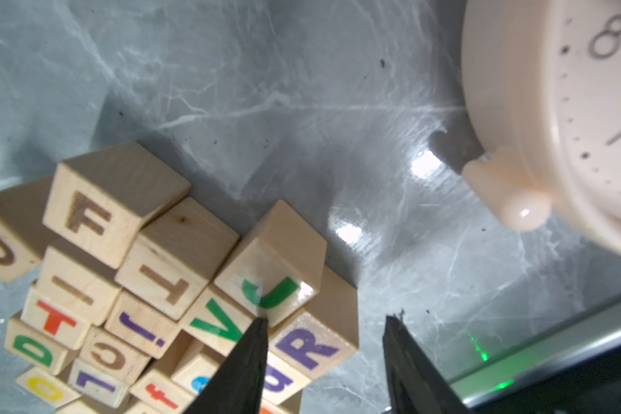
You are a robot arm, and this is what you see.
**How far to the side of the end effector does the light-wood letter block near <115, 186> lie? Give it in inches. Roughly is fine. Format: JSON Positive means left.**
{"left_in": 3}

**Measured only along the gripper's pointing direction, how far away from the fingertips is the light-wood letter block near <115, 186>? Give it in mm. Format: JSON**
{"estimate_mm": 12}

